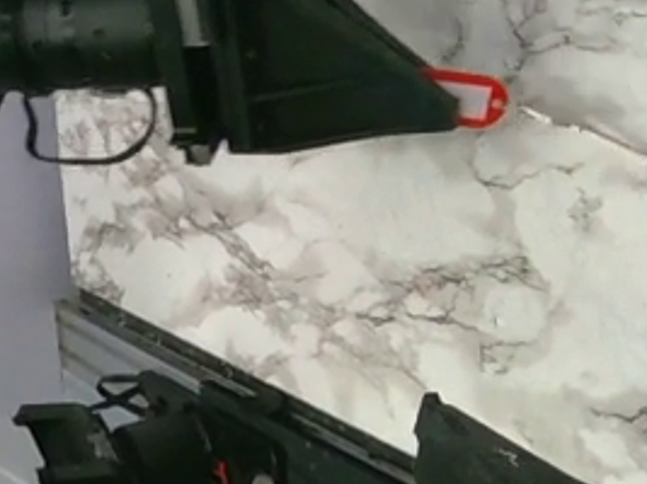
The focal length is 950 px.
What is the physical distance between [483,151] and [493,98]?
2.20 inches

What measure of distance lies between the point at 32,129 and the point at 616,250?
602mm

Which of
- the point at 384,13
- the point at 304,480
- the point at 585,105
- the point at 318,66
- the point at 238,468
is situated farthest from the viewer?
the point at 238,468

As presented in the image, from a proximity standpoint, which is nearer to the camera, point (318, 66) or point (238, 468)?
point (318, 66)

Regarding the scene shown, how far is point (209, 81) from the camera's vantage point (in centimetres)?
35.6

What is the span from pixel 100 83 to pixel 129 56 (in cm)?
2.1

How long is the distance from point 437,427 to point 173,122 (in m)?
0.236

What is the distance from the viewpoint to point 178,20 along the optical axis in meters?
0.333

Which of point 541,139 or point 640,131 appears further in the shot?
point 541,139

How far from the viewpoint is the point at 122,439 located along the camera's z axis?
63.2cm

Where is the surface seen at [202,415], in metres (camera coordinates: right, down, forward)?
(-0.086, 0.122, 0.664)

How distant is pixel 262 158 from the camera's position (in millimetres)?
570

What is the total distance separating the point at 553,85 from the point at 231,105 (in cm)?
12.8

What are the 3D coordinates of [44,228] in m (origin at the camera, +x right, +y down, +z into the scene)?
(-0.265, -0.013, 0.881)

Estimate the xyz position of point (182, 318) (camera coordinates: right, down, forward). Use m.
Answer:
(-0.104, 0.056, 0.689)

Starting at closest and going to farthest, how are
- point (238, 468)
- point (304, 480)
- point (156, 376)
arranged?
point (304, 480), point (238, 468), point (156, 376)

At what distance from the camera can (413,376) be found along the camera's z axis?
49.0 cm

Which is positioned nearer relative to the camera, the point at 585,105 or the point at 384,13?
the point at 585,105

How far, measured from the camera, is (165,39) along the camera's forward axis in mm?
337

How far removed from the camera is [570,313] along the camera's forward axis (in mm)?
402

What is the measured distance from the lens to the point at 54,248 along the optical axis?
891 millimetres

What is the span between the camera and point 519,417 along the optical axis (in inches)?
17.06

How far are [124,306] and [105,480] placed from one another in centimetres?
21.0
